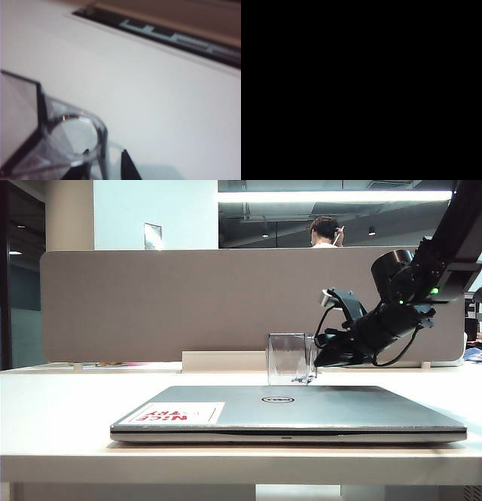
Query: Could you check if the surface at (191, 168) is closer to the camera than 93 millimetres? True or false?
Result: false
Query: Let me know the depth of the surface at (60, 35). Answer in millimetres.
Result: 338 millimetres
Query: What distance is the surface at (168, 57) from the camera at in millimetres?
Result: 271 millimetres
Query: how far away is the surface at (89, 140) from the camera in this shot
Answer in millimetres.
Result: 180 millimetres
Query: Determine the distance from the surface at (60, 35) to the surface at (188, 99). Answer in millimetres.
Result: 267 millimetres
